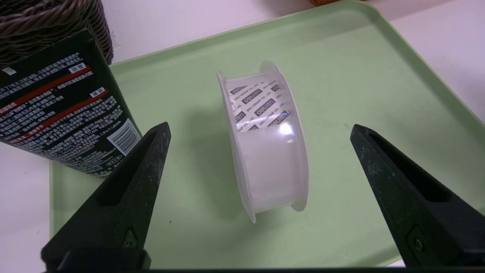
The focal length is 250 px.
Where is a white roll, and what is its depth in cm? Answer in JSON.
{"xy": [265, 148], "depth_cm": 12.7}
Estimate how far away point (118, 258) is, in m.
0.058
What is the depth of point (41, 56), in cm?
11.8
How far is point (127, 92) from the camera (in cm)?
26.1
